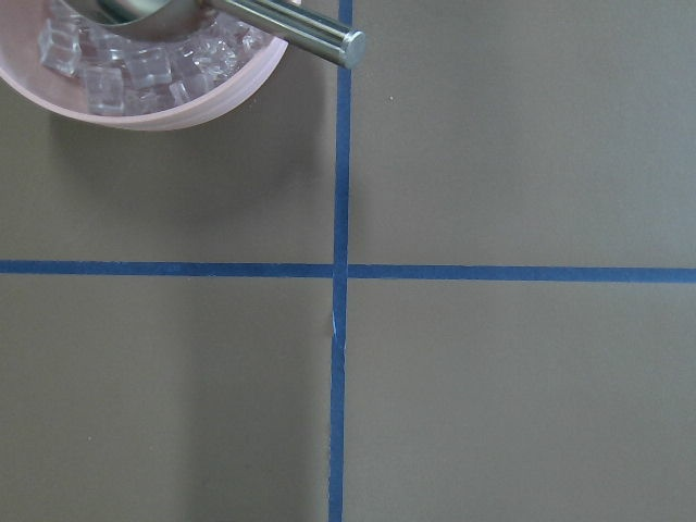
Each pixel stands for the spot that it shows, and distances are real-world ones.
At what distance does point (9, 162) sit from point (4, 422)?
0.192 m

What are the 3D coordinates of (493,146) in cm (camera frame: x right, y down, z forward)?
(10.3, -8.1, 35.9)

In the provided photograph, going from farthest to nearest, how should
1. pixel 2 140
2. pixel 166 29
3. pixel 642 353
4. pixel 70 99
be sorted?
1. pixel 2 140
2. pixel 642 353
3. pixel 70 99
4. pixel 166 29

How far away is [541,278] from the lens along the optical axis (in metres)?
0.353

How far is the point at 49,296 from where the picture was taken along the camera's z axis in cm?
36.8

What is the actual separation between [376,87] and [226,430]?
0.268 m

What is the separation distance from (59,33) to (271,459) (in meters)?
0.319

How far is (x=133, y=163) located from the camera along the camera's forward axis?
1.213 feet

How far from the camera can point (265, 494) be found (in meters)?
0.354

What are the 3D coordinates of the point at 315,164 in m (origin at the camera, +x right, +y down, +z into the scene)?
(-0.024, -0.068, 0.364)

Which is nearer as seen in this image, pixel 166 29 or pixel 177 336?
pixel 166 29

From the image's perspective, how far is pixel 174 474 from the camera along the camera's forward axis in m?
0.358

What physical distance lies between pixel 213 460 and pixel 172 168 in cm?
21.3

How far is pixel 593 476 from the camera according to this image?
1.134ft

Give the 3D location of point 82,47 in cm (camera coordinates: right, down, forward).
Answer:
(-17.4, -13.8, 32.7)

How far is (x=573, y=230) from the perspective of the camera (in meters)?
0.354

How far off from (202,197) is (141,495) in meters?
0.218

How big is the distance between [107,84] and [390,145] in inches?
7.55

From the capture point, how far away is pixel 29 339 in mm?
367

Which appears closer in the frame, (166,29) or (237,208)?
(166,29)

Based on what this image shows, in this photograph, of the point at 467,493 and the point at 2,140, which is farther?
the point at 2,140

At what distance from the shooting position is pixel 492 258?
355 mm

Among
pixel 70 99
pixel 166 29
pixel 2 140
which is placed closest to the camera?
pixel 166 29
